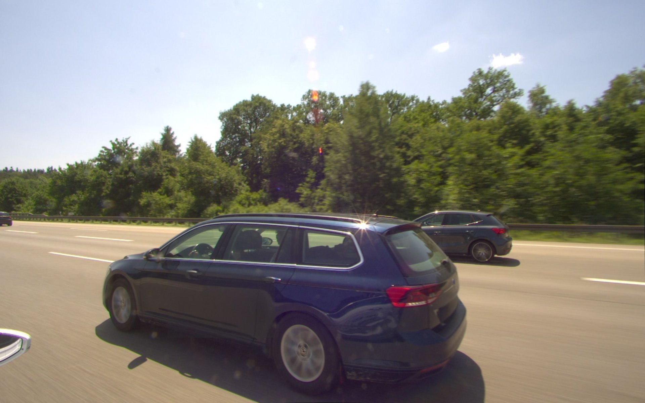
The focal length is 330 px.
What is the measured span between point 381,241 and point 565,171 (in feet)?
72.5

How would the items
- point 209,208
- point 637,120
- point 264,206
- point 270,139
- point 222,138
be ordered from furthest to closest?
1. point 222,138
2. point 270,139
3. point 264,206
4. point 209,208
5. point 637,120

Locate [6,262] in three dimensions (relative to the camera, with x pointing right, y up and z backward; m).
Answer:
(-9.34, -1.55, -9.75)

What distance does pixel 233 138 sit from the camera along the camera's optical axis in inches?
2164

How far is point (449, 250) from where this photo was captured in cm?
253

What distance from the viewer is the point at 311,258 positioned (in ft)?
9.60

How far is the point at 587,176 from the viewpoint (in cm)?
1936

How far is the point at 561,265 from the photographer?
8.95 meters

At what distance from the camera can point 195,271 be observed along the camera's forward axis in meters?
3.41

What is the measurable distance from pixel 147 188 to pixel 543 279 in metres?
47.3

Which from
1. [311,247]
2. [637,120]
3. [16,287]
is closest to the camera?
[311,247]

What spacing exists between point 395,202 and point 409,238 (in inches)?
1065

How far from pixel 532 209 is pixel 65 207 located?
61680 mm

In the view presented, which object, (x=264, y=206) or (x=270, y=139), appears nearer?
(x=264, y=206)

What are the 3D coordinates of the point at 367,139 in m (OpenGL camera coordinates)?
(3.42, 5.09, -25.56)

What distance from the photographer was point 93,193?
161 feet

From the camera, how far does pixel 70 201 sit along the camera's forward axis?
52.7 m

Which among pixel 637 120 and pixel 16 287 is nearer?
pixel 16 287

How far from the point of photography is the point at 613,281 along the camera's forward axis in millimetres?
6899

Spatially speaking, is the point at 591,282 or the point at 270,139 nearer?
the point at 591,282

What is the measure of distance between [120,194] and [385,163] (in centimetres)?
3708

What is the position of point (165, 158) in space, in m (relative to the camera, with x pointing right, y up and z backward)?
(-23.45, 7.10, -49.17)

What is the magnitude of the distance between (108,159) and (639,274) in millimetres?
62350
